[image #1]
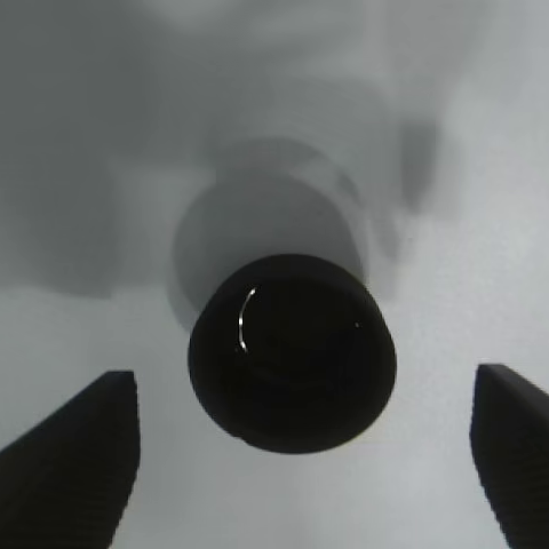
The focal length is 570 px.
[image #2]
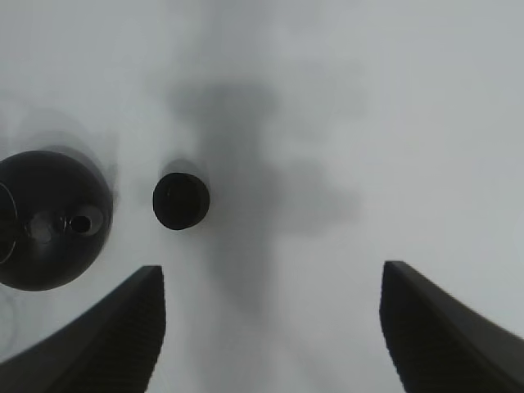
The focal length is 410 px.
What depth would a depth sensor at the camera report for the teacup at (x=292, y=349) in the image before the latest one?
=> It's 174 mm away.
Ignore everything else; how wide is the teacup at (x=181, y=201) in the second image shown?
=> The teacup at (x=181, y=201) in the second image shown: about 47 mm.
